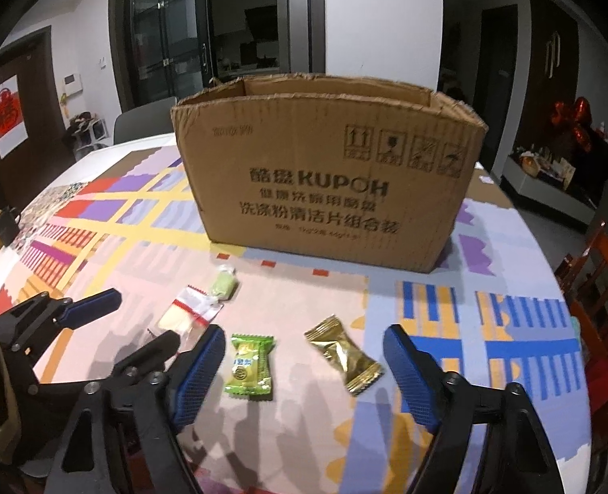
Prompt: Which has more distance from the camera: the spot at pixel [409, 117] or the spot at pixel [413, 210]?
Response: The spot at pixel [413, 210].

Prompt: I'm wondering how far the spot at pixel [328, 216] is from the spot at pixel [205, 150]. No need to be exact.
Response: 11 cm.

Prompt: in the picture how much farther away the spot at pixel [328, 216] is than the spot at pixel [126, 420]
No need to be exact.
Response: 14 cm.

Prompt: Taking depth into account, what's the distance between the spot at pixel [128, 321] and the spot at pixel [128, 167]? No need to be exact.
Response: 48 cm.

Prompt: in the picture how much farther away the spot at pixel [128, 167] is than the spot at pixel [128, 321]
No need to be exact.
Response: 30 cm.

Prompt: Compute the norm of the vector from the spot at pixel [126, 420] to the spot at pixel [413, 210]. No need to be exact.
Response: 21 cm.

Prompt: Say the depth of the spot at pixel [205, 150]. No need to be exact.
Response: 17 cm.

